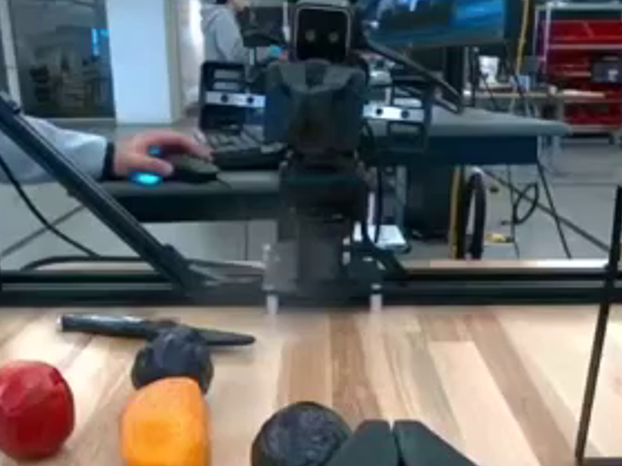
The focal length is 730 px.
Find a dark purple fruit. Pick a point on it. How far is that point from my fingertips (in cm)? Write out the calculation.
Where the fingertips would meet: pixel (398, 454), depth ~ 10.9 cm
Dark purple fruit: pixel (172, 355), depth ~ 52.2 cm
Forward = object depth - fingertip depth = 52.2 - 10.9 = 41.3 cm
Right of the fingertips ~ -12.2 cm
Down from the fingertips ~ 0.0 cm
Total distance = sqrt(forward**2 + right**2 + down**2) = sqrt(41.3**2 + (-12.2)**2 + 0.0**2) = 43.1 cm
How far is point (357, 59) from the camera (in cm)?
59.3
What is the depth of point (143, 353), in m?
0.531
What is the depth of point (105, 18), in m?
4.591
